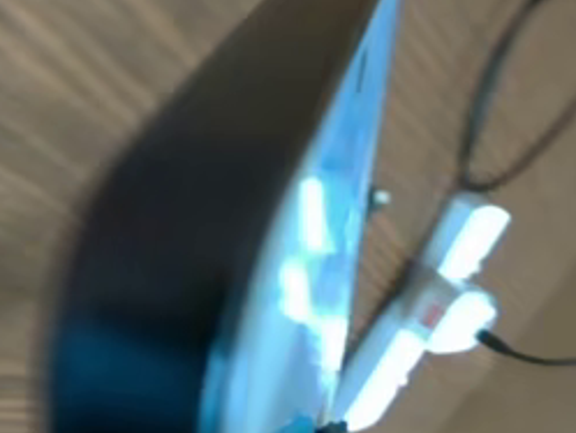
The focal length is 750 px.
the point at (385, 167) distance from viewpoint:
46.6 cm
the point at (449, 179) distance from viewpoint:
54.0 cm
the point at (456, 123) distance from viewpoint:
50.2 cm
the point at (433, 181) distance from viewpoint:
52.5 cm
the point at (503, 156) distance from viewpoint:
58.5 cm
the point at (79, 33) distance from viewpoint:
25.9 cm
estimated depth of the point at (139, 274):
4.7 cm
the point at (433, 181) → the point at (449, 179) length:
2.1 cm
